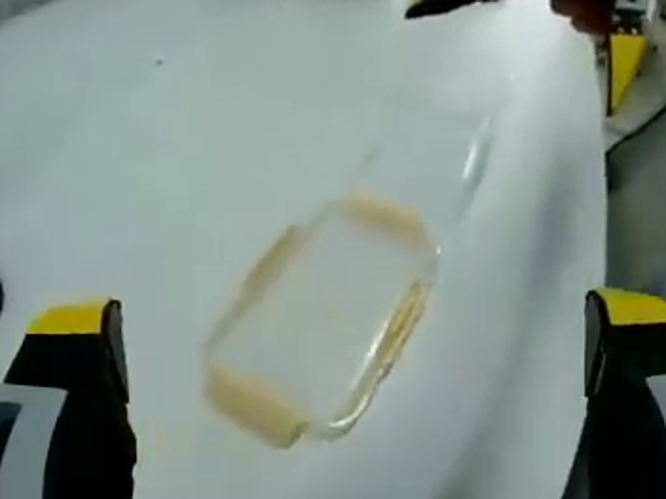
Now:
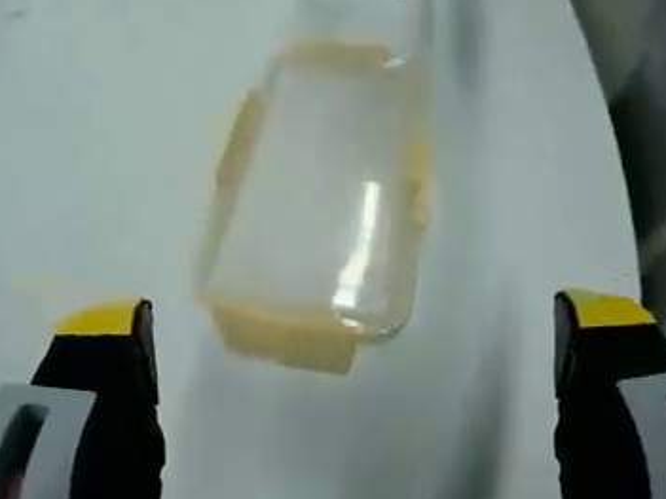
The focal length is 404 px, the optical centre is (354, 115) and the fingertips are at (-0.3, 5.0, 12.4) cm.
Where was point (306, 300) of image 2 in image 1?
[281, 387]
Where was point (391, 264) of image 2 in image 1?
[356, 387]
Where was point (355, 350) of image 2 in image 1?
[302, 434]
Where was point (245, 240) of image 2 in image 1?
[249, 337]
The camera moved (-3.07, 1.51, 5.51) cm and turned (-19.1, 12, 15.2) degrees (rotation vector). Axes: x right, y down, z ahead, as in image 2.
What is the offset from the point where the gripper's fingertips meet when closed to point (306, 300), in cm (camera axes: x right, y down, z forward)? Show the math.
Match in image 1: (281, 387)
Lens distortion: too large to triangulate
Depth by eye ≈ 18.1 cm
Right of the camera ≈ -2.3 cm
Down from the camera ≈ 9.0 cm
From the fingertips = (right, down, depth) - fingertips = (-2.3, 9.0, 18.1) - (-0.3, 5.0, 12.4) = (-2.0, 4.0, 5.7) cm
Is that point where the fingertips would close? no
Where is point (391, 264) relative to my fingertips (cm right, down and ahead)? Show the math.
Match in image 1: (356, 387)
Lens distortion: too large to triangulate
Depth by eye ≈ 19.4 cm
Right of the camera ≈ 1.9 cm
Down from the camera ≈ 7.6 cm
From the fingertips = (right, down, depth) - fingertips = (1.9, 7.6, 19.4) - (-0.3, 5.0, 12.4) = (2.2, 2.6, 7.0) cm
Is that point where the fingertips would close? no
